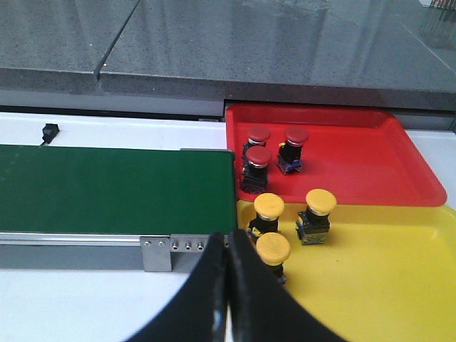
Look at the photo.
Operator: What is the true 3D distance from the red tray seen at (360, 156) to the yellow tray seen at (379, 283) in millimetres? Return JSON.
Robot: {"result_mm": 249}
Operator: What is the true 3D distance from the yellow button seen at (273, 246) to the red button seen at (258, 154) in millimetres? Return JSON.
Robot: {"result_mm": 152}
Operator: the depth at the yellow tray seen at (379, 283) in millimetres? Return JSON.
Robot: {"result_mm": 438}
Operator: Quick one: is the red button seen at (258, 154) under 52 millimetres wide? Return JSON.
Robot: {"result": true}
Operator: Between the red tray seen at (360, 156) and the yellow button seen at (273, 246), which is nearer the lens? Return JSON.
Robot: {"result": "yellow button"}
